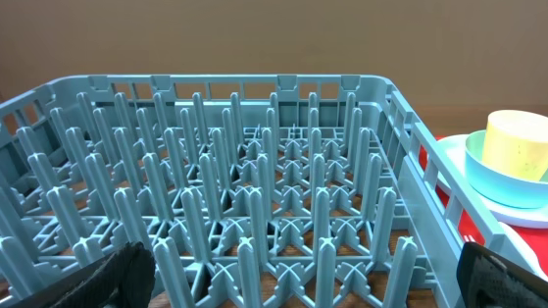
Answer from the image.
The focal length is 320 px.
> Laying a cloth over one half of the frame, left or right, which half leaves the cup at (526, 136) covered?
right
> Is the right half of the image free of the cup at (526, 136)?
no
